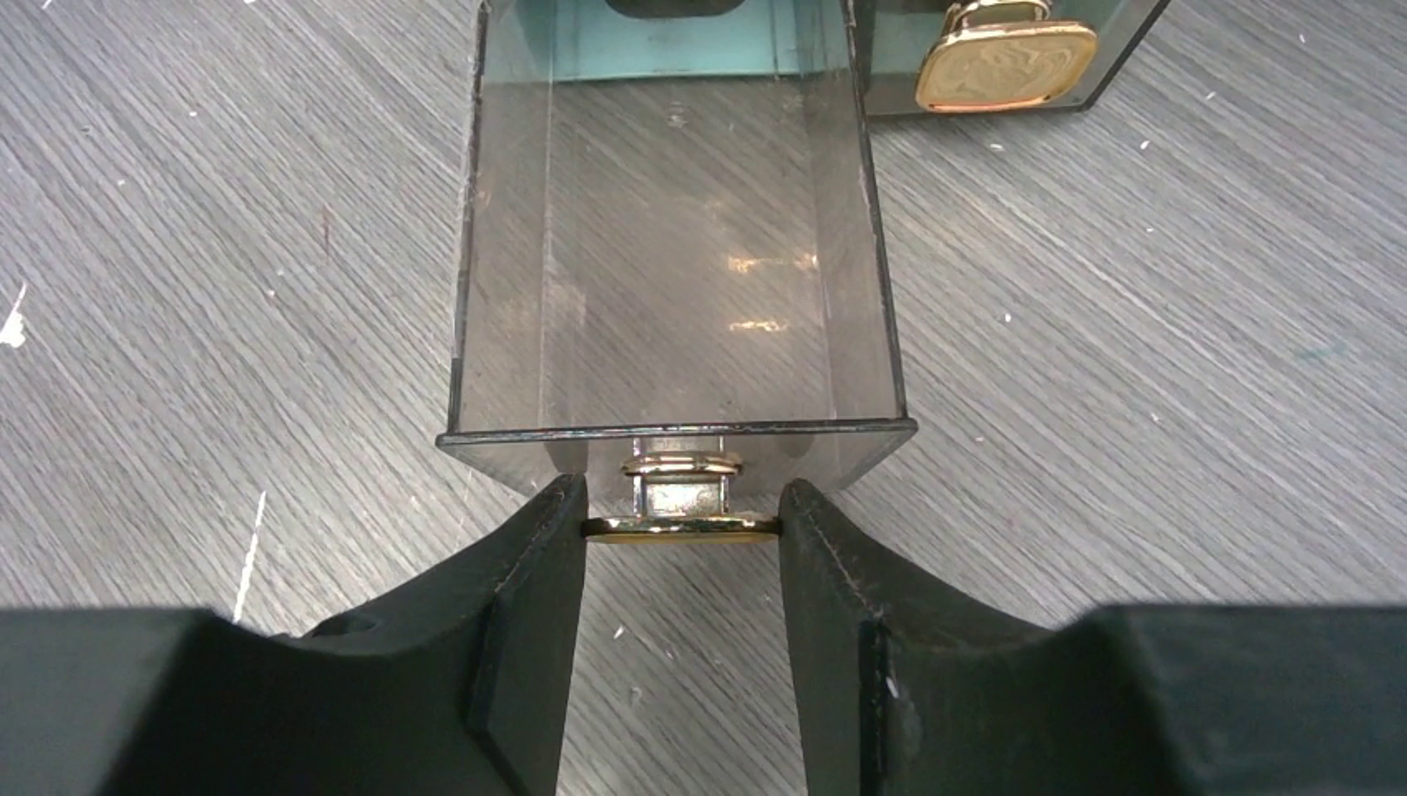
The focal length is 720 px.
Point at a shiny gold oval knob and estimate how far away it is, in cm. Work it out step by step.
Location: (1009, 58)
Edge pixels: (926, 56), (1092, 56)
Size in pixels = 1092 − 926 = 166 px
Physical size ≈ 3.9 cm
Distance from the camera = focal length × physical size ÷ size in pixels = 720 × 3.9 ÷ 166 = 16.9 cm
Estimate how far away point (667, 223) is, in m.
0.205
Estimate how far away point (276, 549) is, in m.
0.183
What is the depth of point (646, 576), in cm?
17.8
